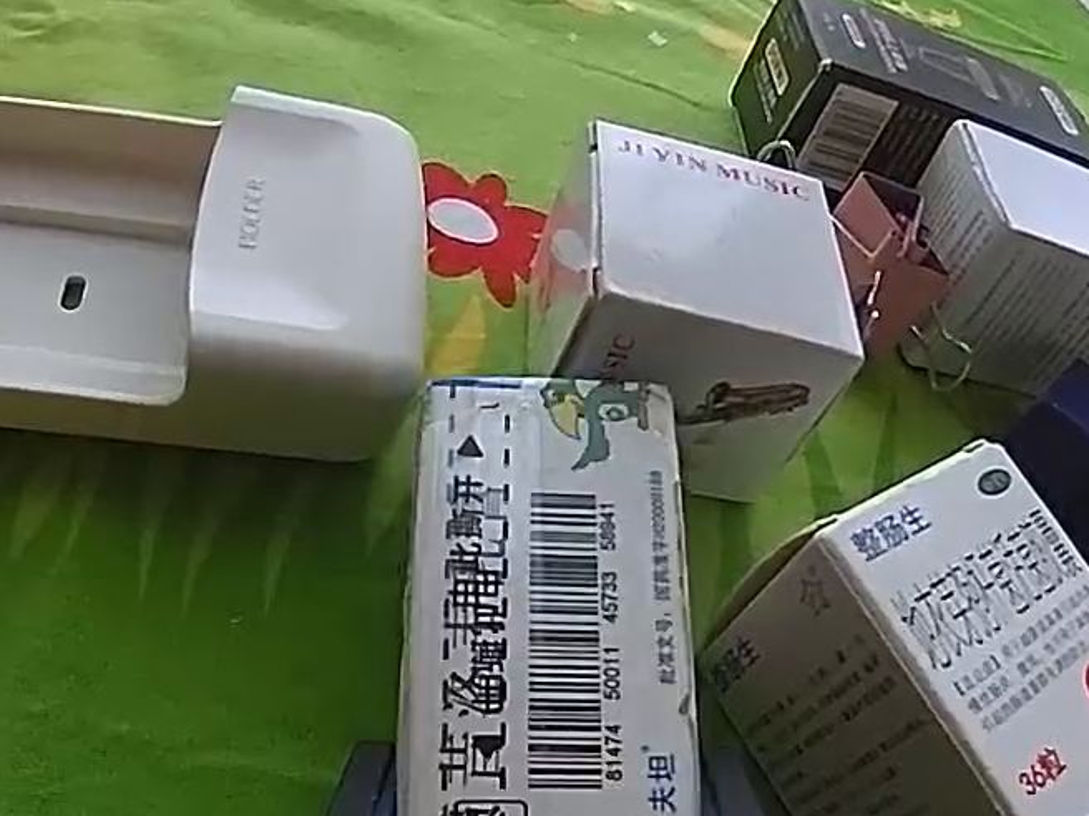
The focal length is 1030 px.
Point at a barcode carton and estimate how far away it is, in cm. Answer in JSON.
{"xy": [543, 627], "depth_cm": 11.6}
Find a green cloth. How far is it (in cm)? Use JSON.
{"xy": [156, 694], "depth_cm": 12.4}
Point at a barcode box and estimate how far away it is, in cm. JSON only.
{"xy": [849, 88], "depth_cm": 19.4}
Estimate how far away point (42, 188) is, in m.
0.155
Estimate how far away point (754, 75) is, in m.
0.223
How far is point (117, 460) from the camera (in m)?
0.138
